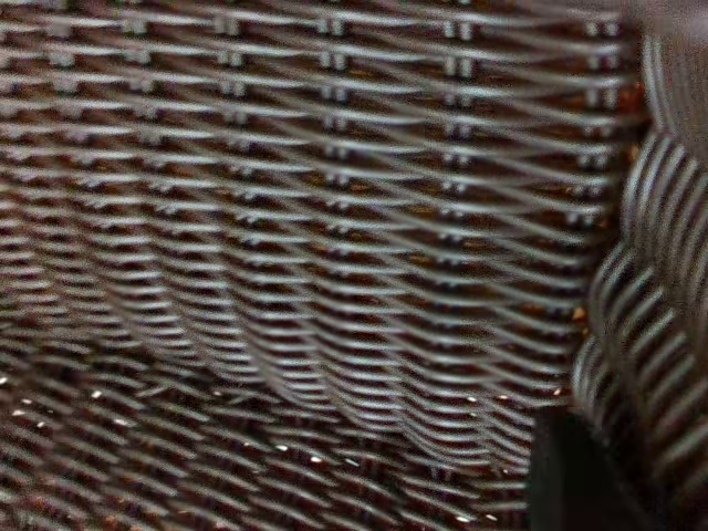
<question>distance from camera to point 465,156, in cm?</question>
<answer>Depth: 14.9 cm.</answer>
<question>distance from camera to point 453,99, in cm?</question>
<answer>Depth: 14.5 cm.</answer>
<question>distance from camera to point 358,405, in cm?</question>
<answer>Depth: 19.8 cm.</answer>
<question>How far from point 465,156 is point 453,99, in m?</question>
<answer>approx 0.013 m</answer>
